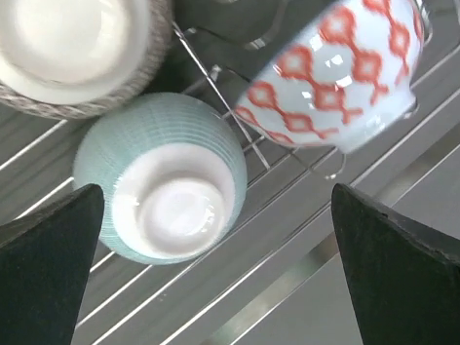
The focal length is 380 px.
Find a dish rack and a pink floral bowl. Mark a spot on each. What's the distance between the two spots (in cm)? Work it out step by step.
Dish rack: at (146, 316), depth ≈ 31.6 cm
Pink floral bowl: at (335, 89), depth ≈ 17.5 cm
Offset in the image plane ≈ 20.6 cm
Depth offset = 31.6 - 17.5 = 14.1 cm
Total distance = √(offset in the image plane² + depth offset²) = √(20.6² + 14.1²) = 25.0 cm
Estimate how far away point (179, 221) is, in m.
0.20
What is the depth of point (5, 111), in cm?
23.3
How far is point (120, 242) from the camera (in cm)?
21.4
